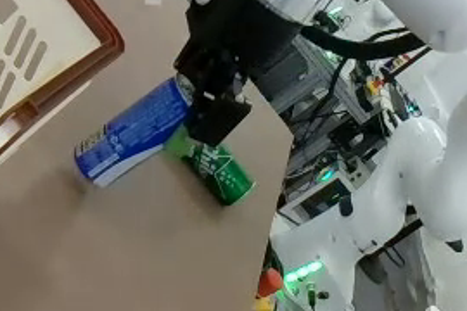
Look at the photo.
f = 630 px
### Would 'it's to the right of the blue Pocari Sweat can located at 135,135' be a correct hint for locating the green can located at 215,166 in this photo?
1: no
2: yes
2

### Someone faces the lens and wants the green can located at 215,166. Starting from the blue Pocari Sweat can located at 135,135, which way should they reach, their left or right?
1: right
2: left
2

